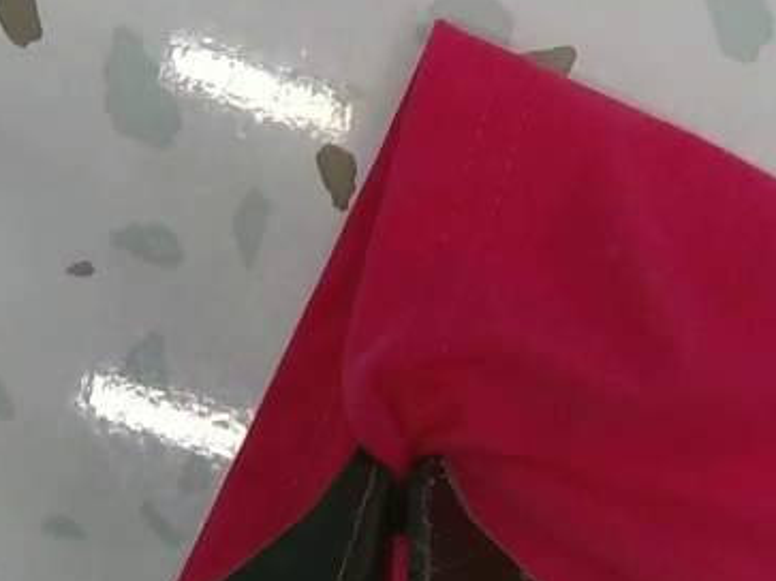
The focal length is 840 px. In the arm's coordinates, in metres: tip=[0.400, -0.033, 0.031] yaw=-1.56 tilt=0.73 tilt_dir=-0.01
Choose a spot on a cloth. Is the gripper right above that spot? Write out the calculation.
Cloth: at (730, 419)
Where the gripper would land: (403, 441)
Offset right in the picture ≈ 0.062 m
Offset up in the picture ≈ 0.005 m
Picture right, in the arm's axes = (cos(yaw), sin(yaw)) = (cos(-1.56), sin(-1.56)) = (0.011, -1.000)
Picture up, in the arm's axes = (-sin(yaw), cos(yaw)) = (1.000, 0.011)
Move = offset right × picture right + offset up × picture up = 0.062 × (0.011, -1.000) + 0.005 × (1.000, 0.011) = (0.006, -0.062) m
Target = tip + move = (0.400, -0.033) + (0.006, -0.062) = (0.406, -0.095) m
Distance to move = √(0.006² + (-0.062)²) = 0.062 m
Lined up (within 0.02 m)? 0.062 ≥ 0.02, so no
